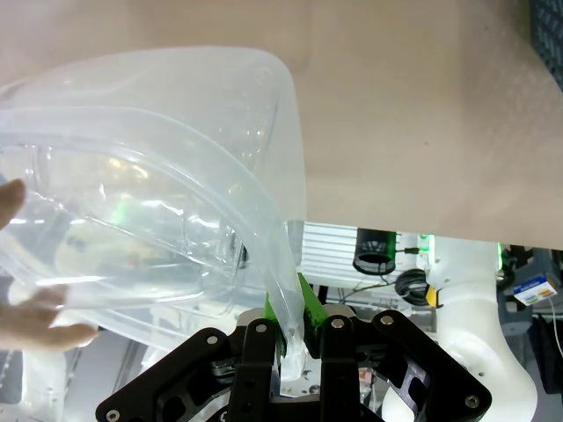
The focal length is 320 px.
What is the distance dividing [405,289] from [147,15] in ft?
2.63

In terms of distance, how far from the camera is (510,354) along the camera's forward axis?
357mm

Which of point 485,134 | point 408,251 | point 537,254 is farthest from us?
point 537,254

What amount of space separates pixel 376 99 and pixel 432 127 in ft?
0.20

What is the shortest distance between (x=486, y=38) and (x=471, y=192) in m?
0.17

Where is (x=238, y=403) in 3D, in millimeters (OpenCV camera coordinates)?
(-12, 52, 78)

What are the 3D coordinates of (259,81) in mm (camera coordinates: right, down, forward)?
(-19, -116, 255)

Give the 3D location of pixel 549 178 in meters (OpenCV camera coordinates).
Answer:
(0.290, -0.042, 0.258)

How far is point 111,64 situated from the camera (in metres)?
0.27

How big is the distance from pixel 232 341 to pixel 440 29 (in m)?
0.24

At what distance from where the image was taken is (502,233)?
345 millimetres

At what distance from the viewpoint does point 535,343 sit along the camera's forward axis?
1627mm

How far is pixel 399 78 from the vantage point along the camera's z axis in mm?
234

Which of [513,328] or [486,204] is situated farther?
[513,328]

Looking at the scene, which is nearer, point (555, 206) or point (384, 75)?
point (384, 75)

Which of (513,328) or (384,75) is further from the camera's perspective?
(513,328)

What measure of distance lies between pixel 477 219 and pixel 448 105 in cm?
16.8

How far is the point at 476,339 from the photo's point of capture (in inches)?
14.91

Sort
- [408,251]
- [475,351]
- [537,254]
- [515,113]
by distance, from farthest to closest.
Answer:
[537,254]
[408,251]
[475,351]
[515,113]

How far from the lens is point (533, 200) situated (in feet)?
0.95

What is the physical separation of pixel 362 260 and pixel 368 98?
0.38 metres

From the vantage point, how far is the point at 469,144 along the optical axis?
10.37 inches

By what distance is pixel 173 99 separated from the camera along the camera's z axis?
0.842ft
